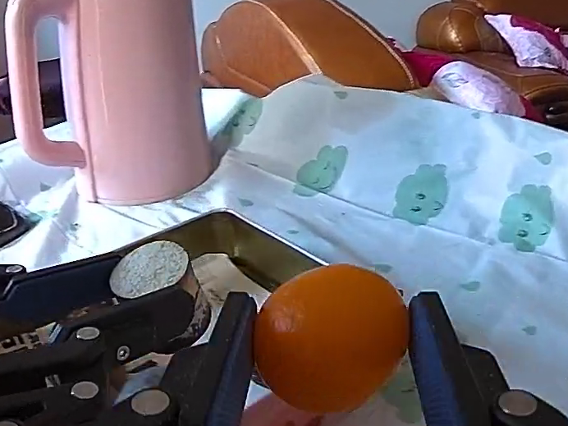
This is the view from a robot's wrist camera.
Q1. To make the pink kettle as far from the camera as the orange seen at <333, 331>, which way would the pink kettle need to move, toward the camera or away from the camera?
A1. toward the camera

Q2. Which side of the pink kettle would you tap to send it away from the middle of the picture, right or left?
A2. right

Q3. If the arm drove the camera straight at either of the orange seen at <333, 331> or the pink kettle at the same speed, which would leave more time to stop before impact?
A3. the pink kettle

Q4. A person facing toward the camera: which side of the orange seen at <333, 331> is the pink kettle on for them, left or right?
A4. right

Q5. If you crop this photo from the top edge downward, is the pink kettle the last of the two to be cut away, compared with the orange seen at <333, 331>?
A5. no

